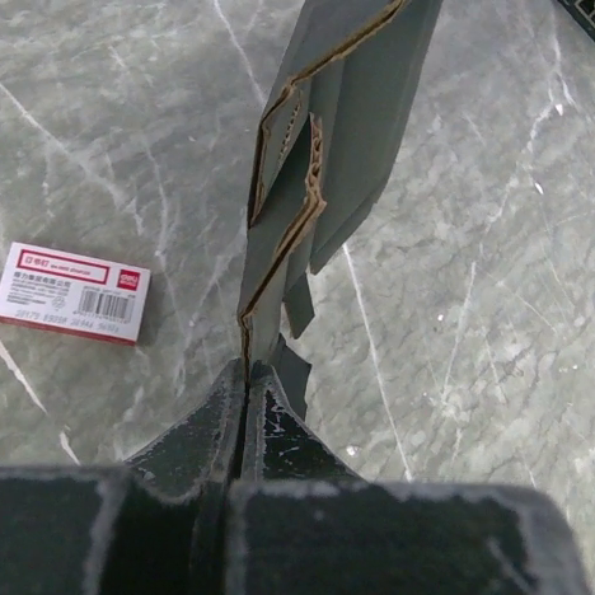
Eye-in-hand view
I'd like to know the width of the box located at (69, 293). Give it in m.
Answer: 0.039
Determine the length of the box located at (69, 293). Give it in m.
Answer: 0.068
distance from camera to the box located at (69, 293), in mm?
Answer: 267
